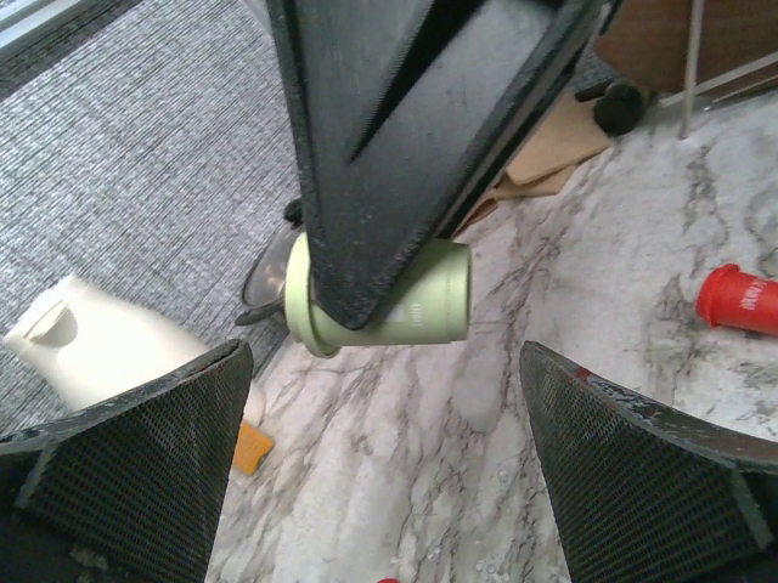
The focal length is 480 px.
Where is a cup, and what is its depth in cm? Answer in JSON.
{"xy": [736, 298], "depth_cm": 24.7}
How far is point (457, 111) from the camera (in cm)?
9.0
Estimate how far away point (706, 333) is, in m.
0.275
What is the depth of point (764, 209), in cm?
30.6
